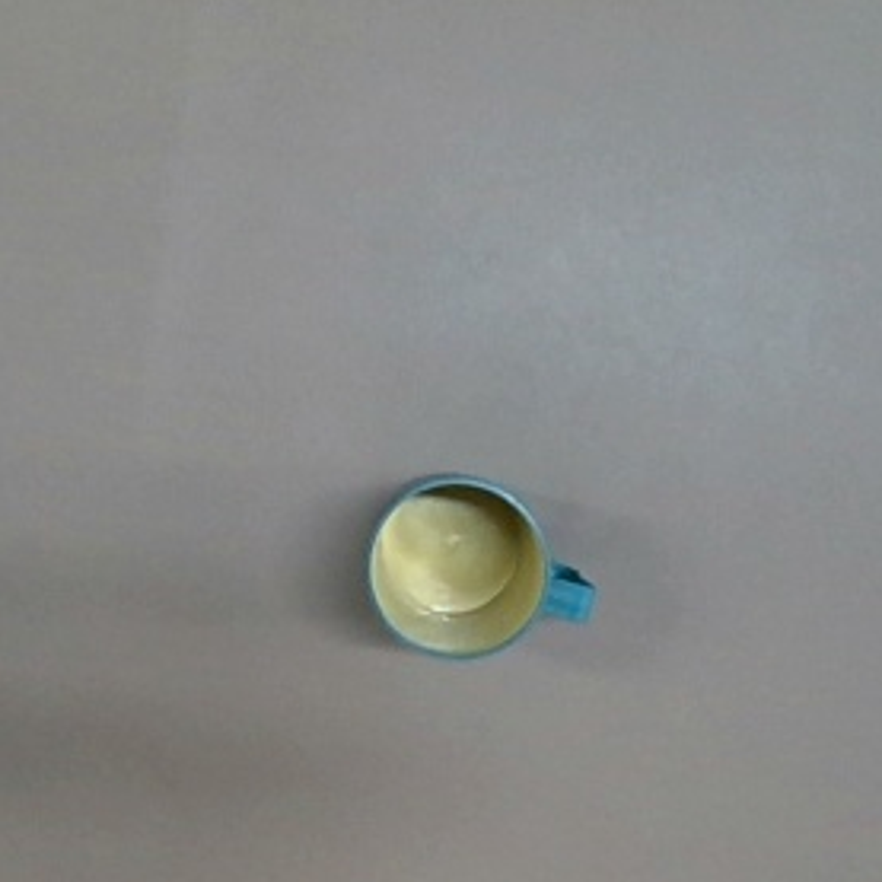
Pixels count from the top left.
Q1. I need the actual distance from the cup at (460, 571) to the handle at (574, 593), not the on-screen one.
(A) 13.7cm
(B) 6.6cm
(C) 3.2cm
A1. B

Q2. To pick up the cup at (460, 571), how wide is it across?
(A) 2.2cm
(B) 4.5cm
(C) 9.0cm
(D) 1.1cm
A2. C

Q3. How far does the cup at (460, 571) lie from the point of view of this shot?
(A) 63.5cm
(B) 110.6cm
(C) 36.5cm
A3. A

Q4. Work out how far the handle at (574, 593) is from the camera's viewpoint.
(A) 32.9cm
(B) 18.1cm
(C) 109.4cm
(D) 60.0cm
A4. D

